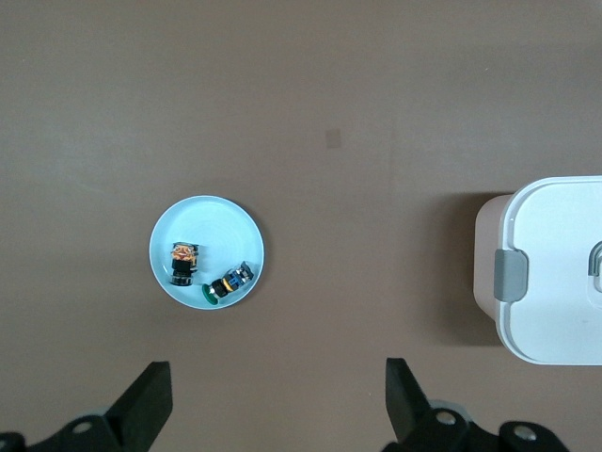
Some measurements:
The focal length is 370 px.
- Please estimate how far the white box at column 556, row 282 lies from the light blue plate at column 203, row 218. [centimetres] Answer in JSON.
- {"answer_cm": 50.5}
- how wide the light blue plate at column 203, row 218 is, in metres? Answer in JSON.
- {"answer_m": 0.186}
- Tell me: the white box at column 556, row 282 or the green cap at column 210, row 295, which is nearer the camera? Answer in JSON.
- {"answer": "white box"}
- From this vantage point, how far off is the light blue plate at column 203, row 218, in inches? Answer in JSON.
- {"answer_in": 23.4}
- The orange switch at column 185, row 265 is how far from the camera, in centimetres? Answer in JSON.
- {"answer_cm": 57.5}
